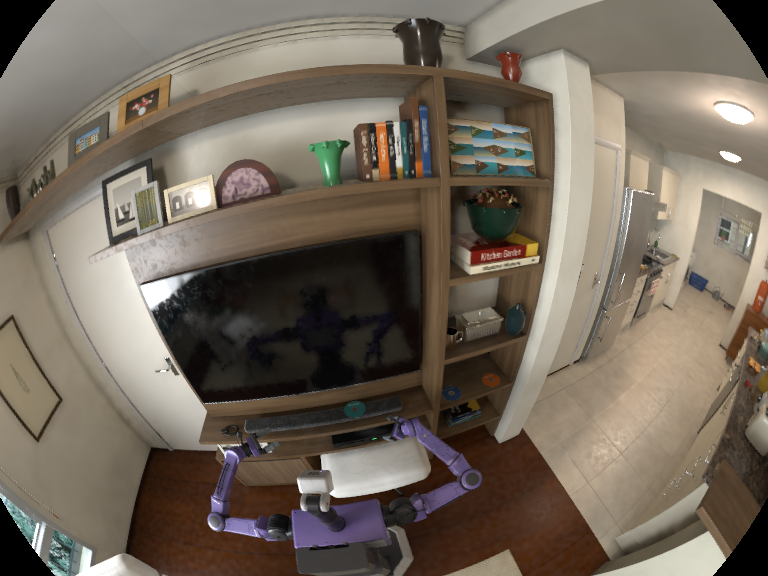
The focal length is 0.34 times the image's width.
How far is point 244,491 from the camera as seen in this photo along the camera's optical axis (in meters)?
1.370

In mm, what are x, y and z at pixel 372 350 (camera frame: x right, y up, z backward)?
(-55, -296, -1225)

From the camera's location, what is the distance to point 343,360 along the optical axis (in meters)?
1.214

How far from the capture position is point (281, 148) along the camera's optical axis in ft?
3.045

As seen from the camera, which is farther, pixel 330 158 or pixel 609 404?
pixel 609 404

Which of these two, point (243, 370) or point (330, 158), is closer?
point (330, 158)

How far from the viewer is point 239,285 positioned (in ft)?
3.086

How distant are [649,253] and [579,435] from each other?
10.317 feet

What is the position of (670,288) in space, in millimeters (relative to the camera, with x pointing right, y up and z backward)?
(4916, -9, -2583)

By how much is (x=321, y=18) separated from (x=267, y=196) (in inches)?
32.65

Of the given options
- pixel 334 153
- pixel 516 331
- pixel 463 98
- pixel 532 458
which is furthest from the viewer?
pixel 532 458

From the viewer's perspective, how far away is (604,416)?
1584 mm

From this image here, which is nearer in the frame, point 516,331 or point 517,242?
point 517,242

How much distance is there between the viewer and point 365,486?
1.195 m

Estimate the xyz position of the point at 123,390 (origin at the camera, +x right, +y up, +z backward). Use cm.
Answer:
(-201.4, -79.2, -120.7)

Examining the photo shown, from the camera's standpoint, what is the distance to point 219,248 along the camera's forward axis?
3.019 feet

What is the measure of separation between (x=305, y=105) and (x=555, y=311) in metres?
1.484

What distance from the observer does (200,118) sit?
2.143 ft

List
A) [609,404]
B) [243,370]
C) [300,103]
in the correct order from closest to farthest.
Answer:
[300,103], [243,370], [609,404]

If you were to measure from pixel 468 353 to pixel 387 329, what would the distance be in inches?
16.34

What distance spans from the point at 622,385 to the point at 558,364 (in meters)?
0.841

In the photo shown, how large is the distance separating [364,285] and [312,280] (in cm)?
21.1

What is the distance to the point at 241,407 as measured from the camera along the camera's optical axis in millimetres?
1302
